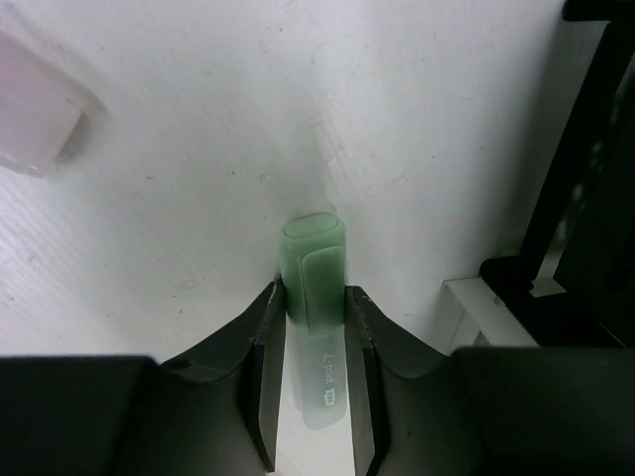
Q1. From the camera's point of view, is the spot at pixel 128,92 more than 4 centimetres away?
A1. yes

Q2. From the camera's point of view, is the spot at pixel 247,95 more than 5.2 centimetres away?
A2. yes

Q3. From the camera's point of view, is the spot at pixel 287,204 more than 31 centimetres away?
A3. no

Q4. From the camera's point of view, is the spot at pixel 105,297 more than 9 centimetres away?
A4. yes

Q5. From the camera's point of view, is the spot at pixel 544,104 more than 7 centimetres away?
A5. yes

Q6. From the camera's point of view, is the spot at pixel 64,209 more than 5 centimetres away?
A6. yes

